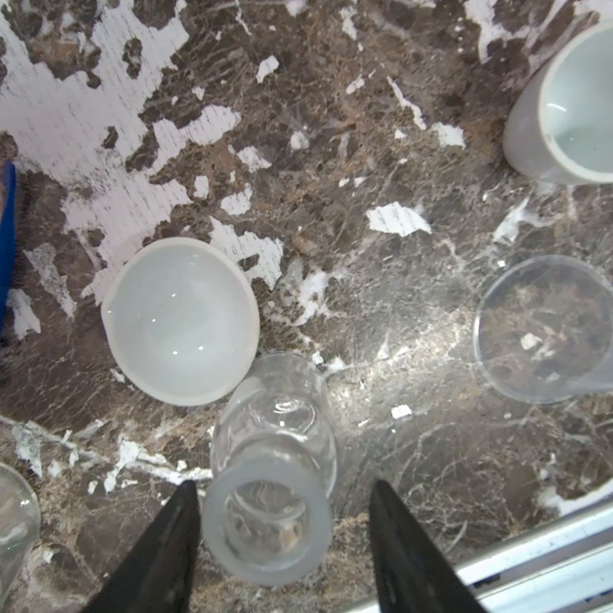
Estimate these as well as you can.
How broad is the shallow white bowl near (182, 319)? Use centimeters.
approximately 6.5 centimeters
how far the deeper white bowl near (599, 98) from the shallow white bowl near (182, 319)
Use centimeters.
approximately 17.9 centimeters
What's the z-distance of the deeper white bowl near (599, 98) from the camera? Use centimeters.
approximately 12.7 centimeters
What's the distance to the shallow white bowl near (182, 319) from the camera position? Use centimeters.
approximately 15.2 centimeters
